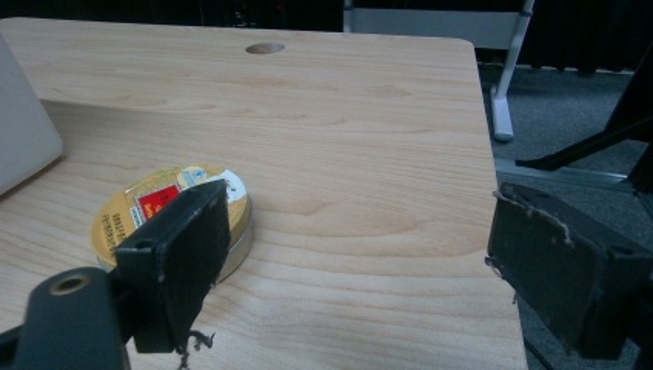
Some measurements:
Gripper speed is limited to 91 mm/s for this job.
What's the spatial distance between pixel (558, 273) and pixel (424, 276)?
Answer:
3.3 inches
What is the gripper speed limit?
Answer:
The gripper speed limit is 91 mm/s.
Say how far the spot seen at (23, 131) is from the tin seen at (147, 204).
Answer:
4.5 inches
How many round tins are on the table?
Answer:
One
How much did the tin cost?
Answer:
Can't tell from the photo
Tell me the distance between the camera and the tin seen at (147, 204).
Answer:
6.3 inches
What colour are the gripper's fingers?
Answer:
Black
